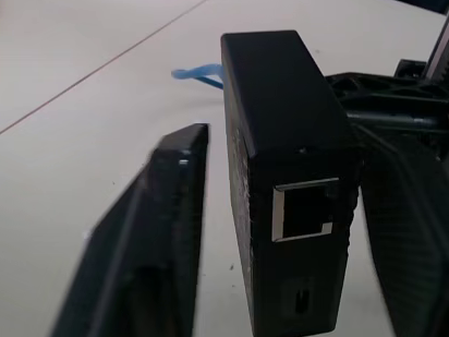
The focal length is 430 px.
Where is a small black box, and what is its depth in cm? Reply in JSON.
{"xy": [290, 140], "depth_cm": 8.3}
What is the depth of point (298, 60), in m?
0.108
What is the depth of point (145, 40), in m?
0.406
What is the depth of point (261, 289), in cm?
9.4
